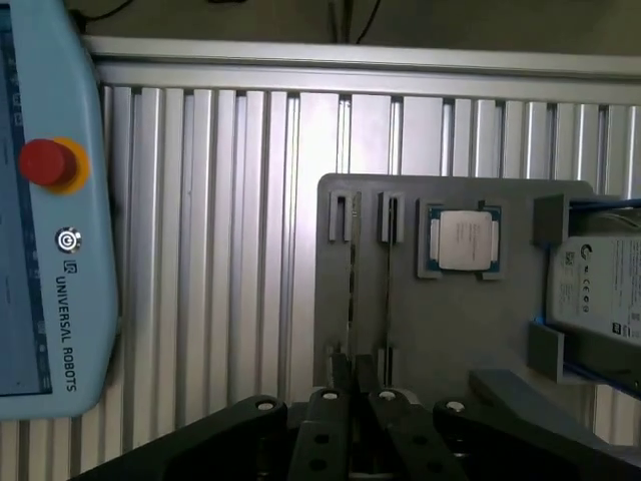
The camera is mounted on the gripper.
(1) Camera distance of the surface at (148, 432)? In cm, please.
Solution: 30.0 cm
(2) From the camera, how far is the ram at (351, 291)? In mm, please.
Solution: 291 mm
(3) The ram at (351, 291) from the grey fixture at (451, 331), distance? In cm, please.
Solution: 8.0 cm
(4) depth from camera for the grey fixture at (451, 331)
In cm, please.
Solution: 29.2 cm
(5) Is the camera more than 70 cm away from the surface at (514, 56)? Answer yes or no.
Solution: no
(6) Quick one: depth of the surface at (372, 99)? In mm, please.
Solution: 301 mm
